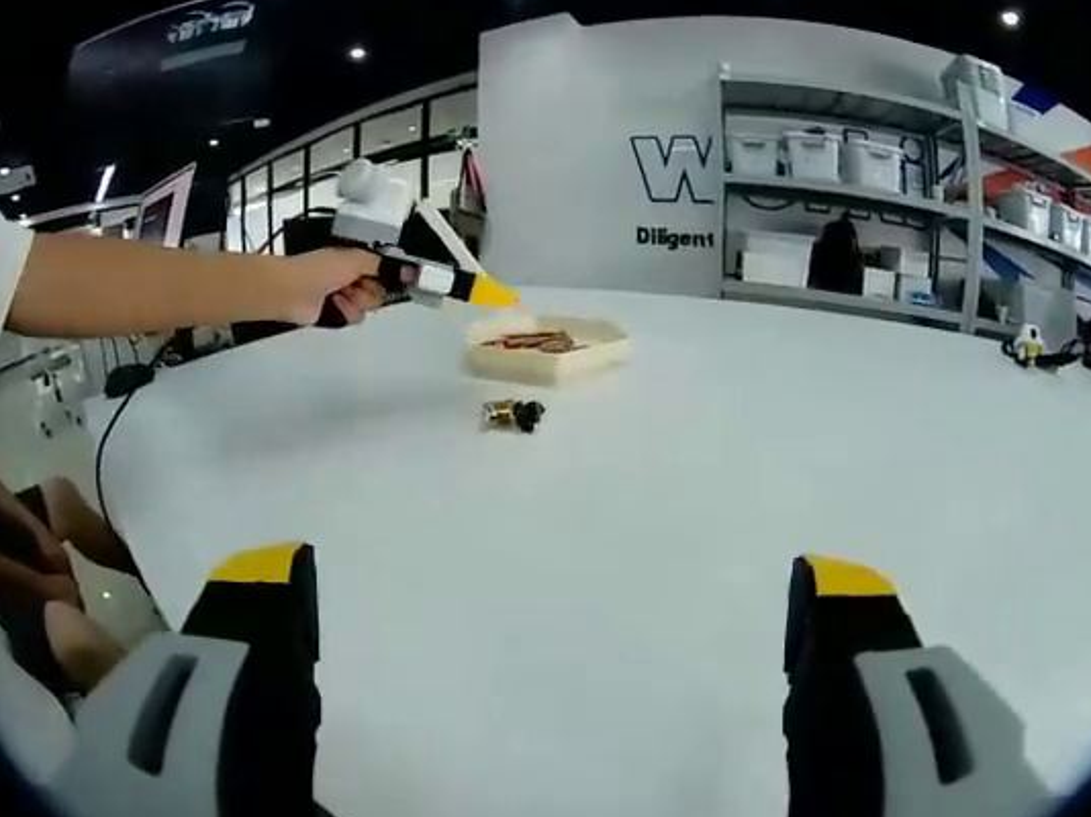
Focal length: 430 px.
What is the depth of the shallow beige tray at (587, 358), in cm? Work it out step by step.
Actual size ~ 17.9 cm
Opposite edges: (469, 348), (628, 353)
Size in the image = sqrt((628 - 469)**2 + (353 - 348)**2) = 159 px
Depth = focal length * actual size / size in the image = 430 * 17.9 / 159 = 48.4 cm
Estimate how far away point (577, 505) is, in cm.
24.6
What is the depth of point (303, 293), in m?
0.309
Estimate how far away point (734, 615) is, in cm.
15.3
